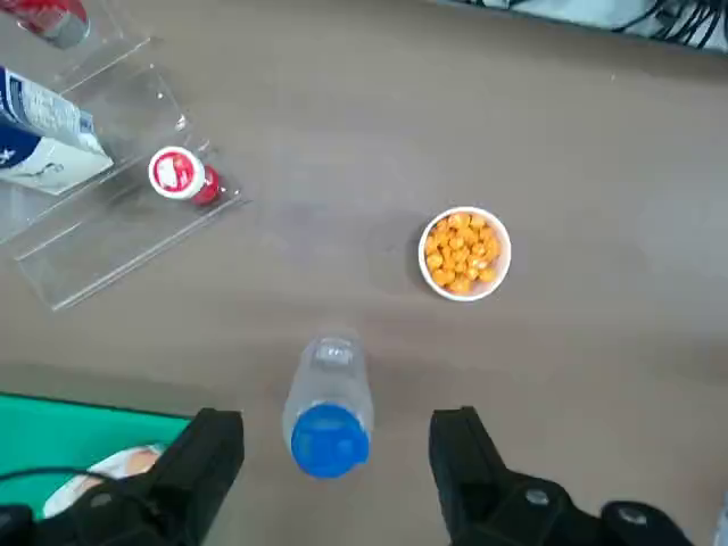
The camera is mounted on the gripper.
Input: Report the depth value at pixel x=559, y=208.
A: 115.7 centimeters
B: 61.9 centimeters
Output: B
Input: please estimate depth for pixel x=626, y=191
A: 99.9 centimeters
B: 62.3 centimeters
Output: B
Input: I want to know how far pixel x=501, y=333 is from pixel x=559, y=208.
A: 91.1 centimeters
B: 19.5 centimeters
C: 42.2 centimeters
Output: B
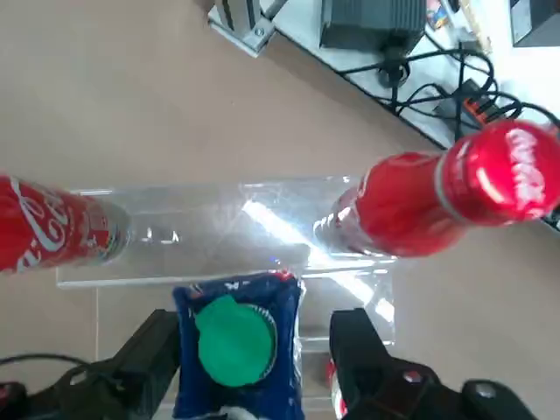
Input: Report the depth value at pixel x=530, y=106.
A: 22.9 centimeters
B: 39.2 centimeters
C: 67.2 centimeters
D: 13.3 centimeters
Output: B
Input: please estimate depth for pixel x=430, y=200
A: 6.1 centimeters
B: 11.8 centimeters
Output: B
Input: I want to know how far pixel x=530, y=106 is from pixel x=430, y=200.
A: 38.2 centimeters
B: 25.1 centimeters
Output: A
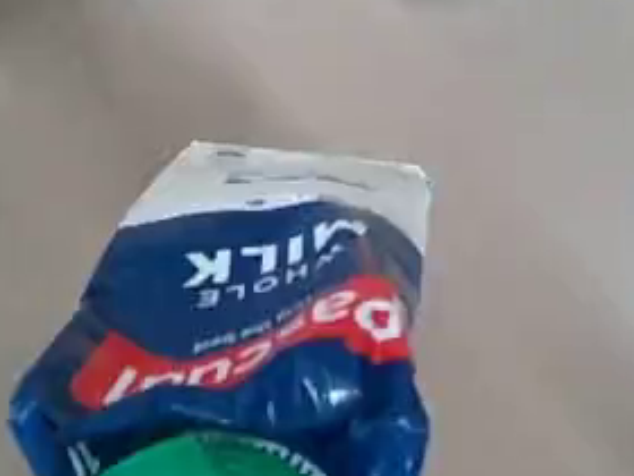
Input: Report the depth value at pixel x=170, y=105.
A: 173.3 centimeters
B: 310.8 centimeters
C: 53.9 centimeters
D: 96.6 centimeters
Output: C
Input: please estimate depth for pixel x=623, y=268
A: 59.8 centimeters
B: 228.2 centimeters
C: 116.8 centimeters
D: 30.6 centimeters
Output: A
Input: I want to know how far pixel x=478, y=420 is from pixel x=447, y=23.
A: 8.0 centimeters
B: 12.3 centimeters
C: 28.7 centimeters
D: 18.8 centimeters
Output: C
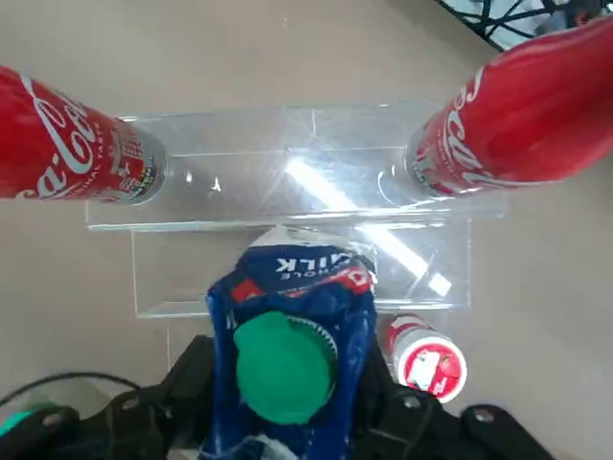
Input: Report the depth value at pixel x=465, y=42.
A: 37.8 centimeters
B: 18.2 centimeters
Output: A
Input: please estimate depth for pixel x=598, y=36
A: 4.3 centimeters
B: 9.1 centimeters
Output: B
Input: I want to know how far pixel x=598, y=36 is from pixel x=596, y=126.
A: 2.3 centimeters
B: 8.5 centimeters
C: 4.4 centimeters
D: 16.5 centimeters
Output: A
